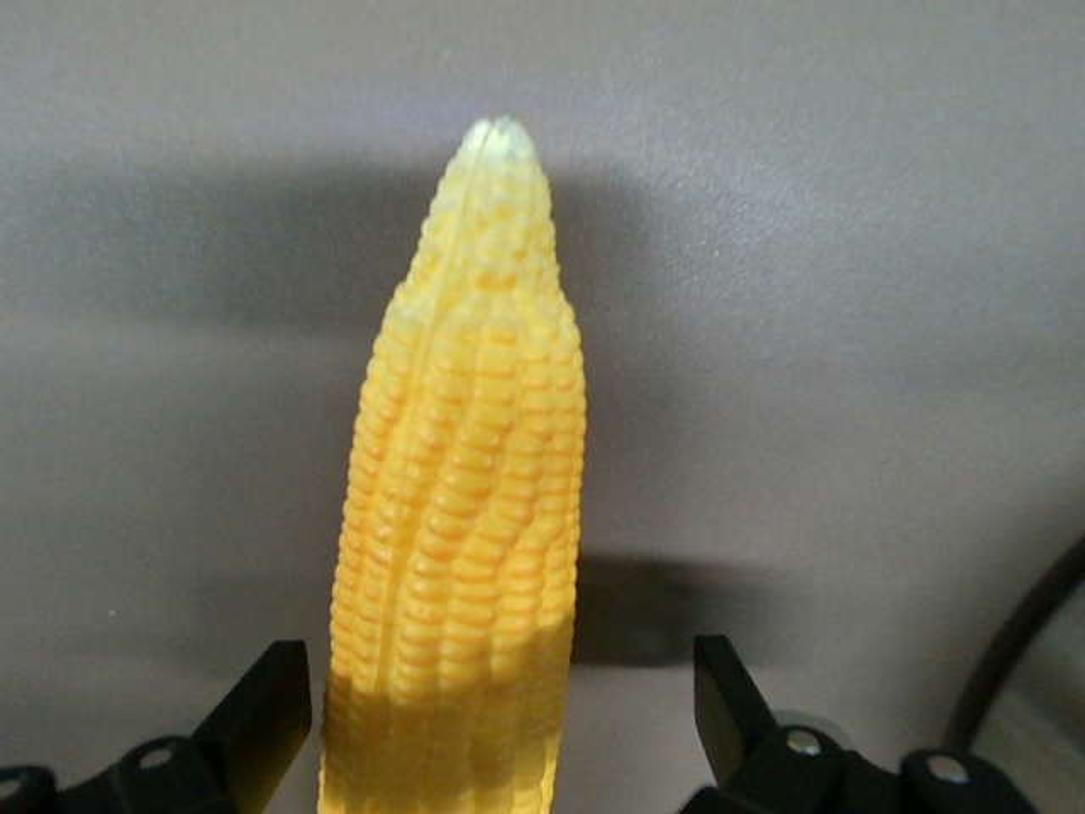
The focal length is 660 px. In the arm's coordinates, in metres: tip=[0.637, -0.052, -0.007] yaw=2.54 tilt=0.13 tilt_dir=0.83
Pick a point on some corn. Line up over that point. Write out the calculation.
Corn: pixel (453, 594)
Where the gripper would land: (503, 648)
Offset right in the image ≈ -0.004 m
Offset up in the image ≈ 0.041 m
Image right, in the arm's axes = (cos(yaw), sin(yaw)) = (cos(2.54), sin(2.54)) = (-0.824, 0.566)
Image up, in the arm's axes = (-sin(yaw), cos(yaw)) = (-0.566, -0.824)
Move = offset right × image right + offset up × image up = -0.004 × (-0.824, 0.566) + 0.041 × (-0.566, -0.824) = (-0.020, -0.036) m
New position = tip + move = (0.637, -0.052) + (-0.020, -0.036) = (0.617, -0.088) m
Length of the move = √((-0.020)² + (-0.036)²) = 0.041 m
Lined up already (within 0.02 m)? 0.041 ≥ 0.02, so no
